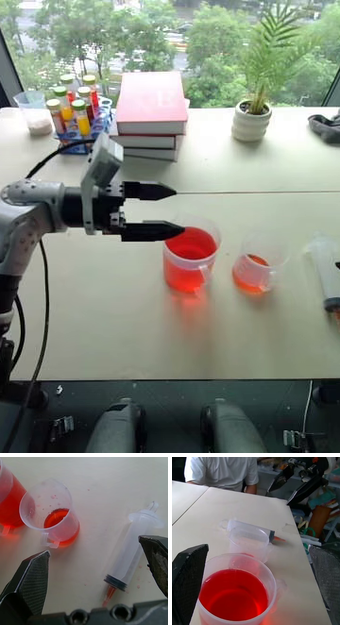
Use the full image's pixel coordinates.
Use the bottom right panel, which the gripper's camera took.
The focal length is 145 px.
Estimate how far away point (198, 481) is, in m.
0.867
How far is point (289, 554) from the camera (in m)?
0.375
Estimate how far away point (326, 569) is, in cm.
8.1
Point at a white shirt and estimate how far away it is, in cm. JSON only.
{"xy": [223, 469], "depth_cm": 91.7}
